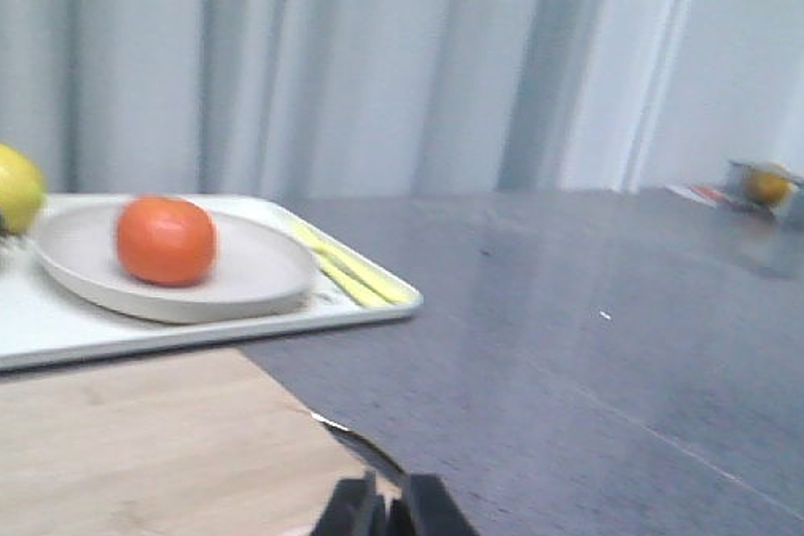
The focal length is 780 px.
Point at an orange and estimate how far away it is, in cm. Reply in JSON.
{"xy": [167, 239], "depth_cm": 52.9}
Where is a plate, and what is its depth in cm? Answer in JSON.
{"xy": [263, 274], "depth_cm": 63.0}
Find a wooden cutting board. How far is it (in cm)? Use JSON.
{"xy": [75, 520], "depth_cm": 30.9}
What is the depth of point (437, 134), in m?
1.006
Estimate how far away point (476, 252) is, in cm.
81.5
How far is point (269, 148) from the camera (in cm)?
82.6
